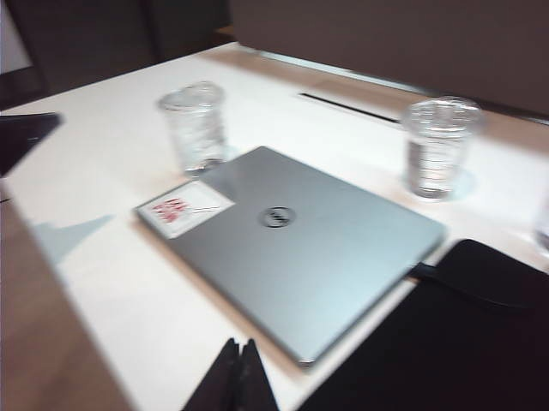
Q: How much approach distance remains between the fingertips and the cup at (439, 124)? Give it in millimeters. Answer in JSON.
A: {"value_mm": 376}
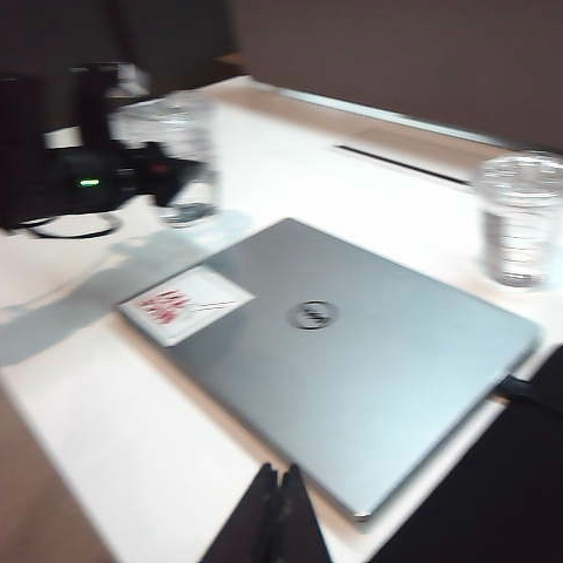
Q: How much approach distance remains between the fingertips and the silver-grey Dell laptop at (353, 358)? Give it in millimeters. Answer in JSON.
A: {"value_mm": 271}
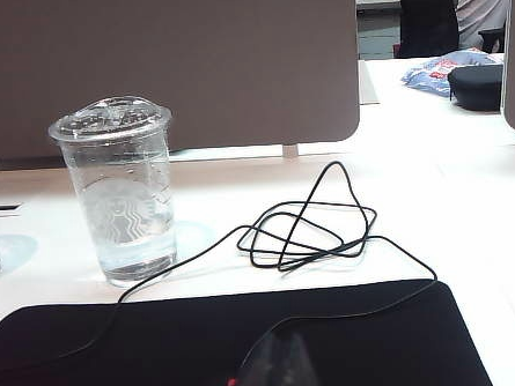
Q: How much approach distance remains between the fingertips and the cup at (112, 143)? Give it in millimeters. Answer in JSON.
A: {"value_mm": 294}
